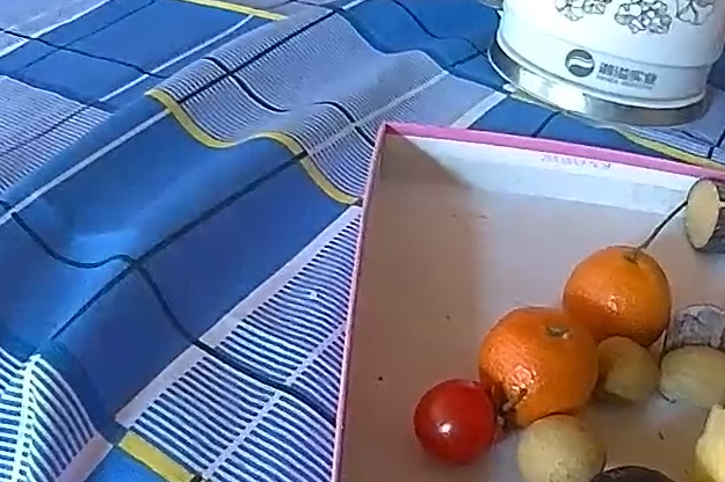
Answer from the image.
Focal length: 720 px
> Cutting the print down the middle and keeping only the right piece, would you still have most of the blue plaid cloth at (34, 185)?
no
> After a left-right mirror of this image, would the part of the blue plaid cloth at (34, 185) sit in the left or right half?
right
